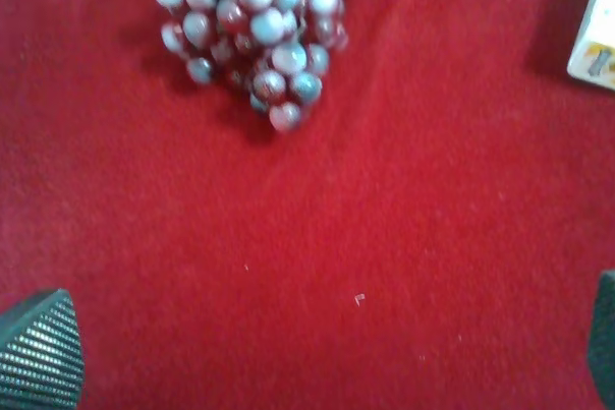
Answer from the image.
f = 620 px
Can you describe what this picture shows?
A bunch of toy-like grapes and the corner of a white object lie on a red cloth surface, with gripper fingers at the lower left and right edges.
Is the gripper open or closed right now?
Open
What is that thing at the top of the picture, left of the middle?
A bunch of grapes, likely artificial
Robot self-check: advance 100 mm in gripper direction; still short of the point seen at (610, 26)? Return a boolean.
True
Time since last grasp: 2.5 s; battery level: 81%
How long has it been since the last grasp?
2.5 s
